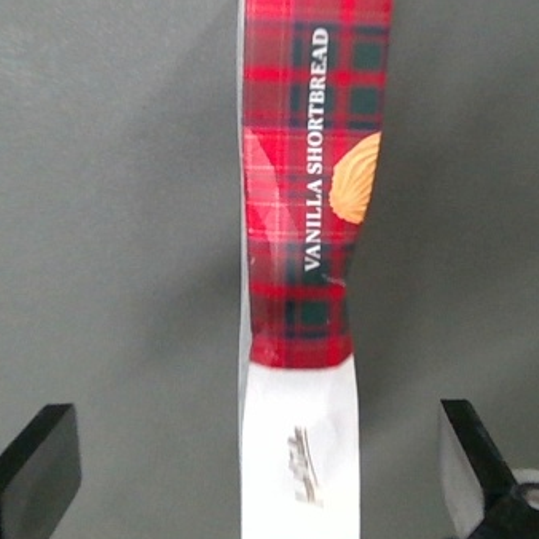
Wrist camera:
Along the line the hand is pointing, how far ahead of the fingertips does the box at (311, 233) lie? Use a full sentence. Along the gripper's pointing direction, the box at (311, 233) lies ahead of the fingertips by 2.8 cm.
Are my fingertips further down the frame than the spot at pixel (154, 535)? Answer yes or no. No.
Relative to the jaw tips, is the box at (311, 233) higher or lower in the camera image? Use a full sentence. In the camera image, the box at (311, 233) appears higher than the jaw tips.
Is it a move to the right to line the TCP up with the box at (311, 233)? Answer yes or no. yes
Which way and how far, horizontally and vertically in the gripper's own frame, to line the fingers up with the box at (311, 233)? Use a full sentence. In the gripper's own frame, pointing the fingers straight at the box at (311, 233) calls for a shift of 1.6 cm to the right and 4.1 cm up.
